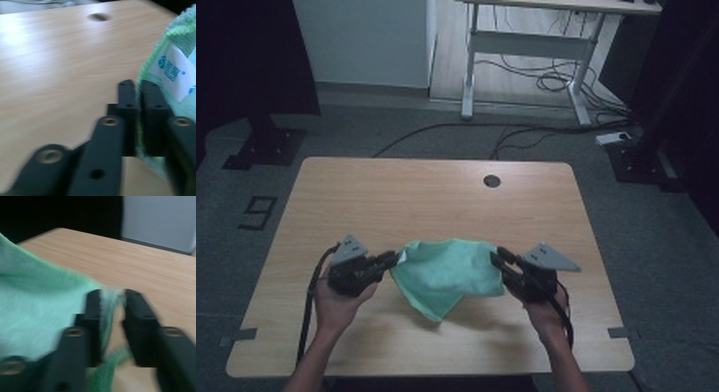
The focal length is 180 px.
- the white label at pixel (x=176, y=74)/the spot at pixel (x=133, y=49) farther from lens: The spot at pixel (x=133, y=49)
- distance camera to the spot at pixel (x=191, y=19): 0.11 metres
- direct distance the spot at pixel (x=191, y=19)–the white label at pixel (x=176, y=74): 0.04 metres
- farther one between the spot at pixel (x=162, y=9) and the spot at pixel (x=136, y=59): The spot at pixel (x=162, y=9)
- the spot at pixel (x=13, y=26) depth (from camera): 0.38 metres
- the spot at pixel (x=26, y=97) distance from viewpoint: 0.25 metres
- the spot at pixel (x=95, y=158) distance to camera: 0.06 metres
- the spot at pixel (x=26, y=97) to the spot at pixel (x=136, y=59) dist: 0.20 metres
